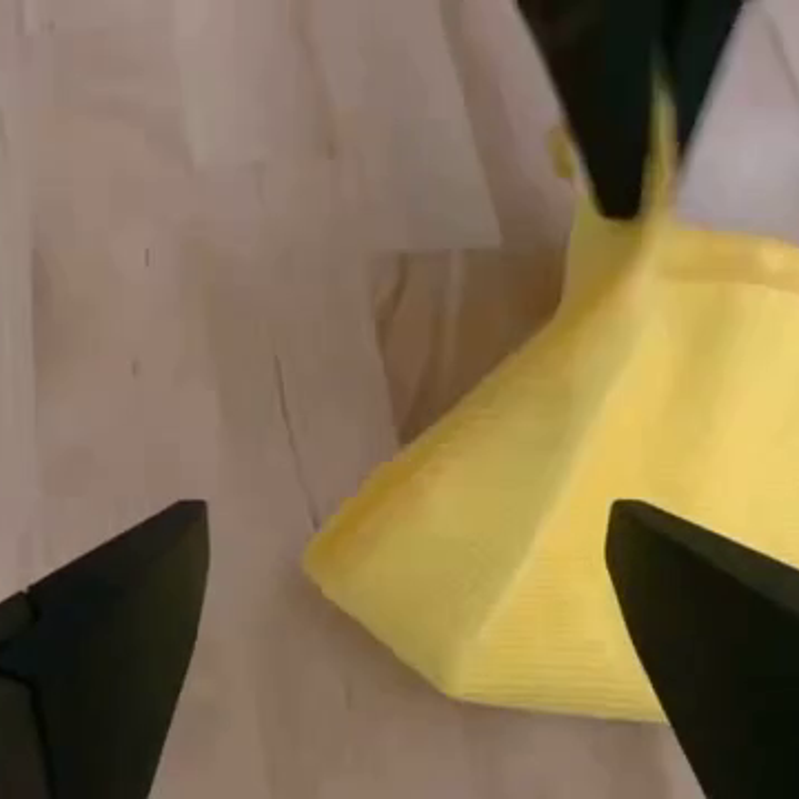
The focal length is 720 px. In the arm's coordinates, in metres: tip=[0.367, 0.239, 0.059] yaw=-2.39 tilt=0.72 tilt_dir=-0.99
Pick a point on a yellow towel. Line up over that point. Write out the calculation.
Yellow towel: pixel (784, 389)
Where the gripper would land: (362, 576)
Error right in the picture ≈ 0.133 m
Error up in the picture ≈ 0.060 m
Picture right, in the arm's axes = (cos(yaw), sin(yaw)) = (cos(-2.39), sin(-2.39)) = (-0.731, -0.683)
Picture up, in the arm's axes = (-sin(yaw), cos(yaw)) = (0.683, -0.731)
Move = error right × picture right + error up × picture up = 0.133 × (-0.731, -0.683) + 0.060 × (0.683, -0.731) = (-0.056, -0.135) m
Goal = tip + move = (0.367, 0.239) + (-0.056, -0.135) = (0.311, 0.104) m
Distance to move = √((-0.056)² + (-0.135)²) = 0.146 m
Lined up already (within 0.02 m)? 0.146 ≥ 0.02, so no
